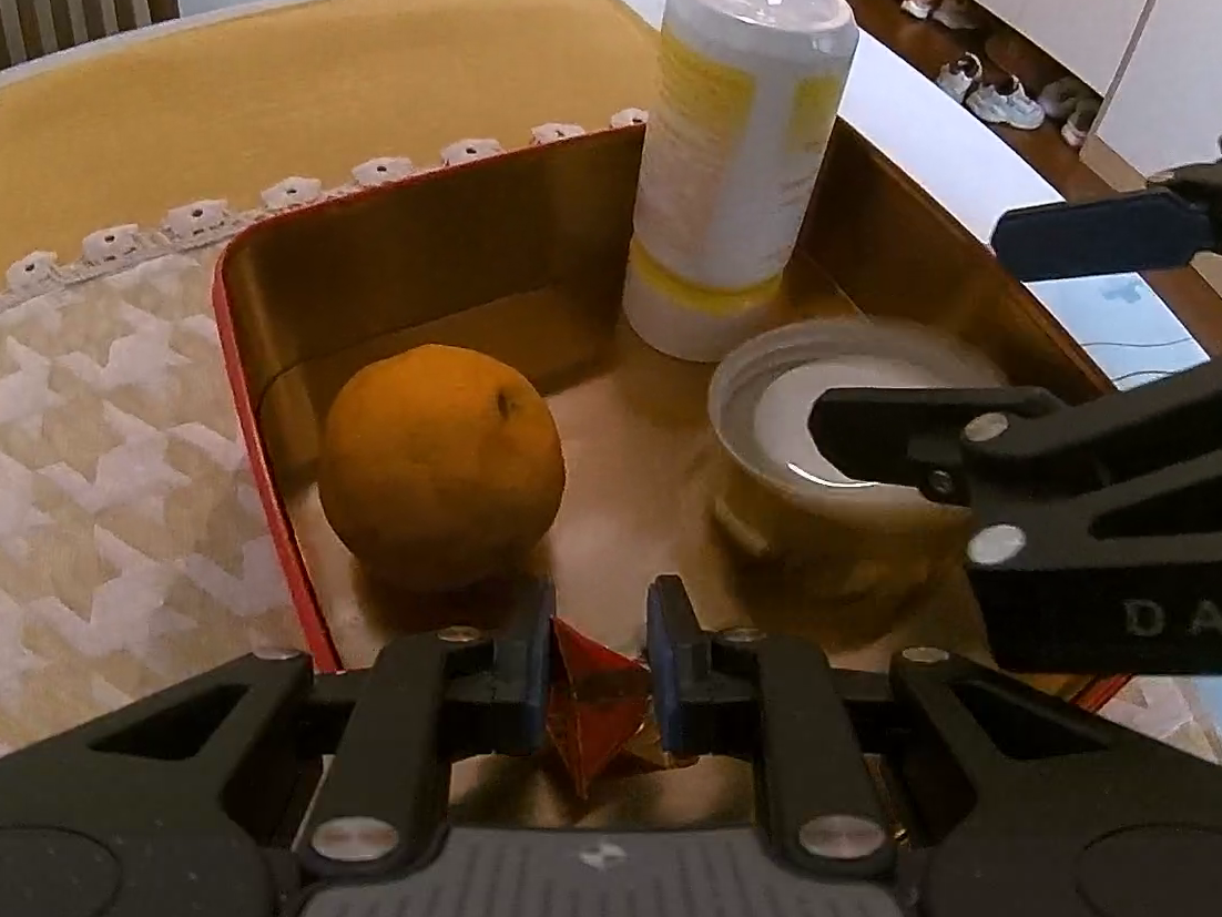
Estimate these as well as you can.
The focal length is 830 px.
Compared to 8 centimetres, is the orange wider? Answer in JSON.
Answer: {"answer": false}
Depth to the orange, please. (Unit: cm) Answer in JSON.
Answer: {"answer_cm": 15.7}
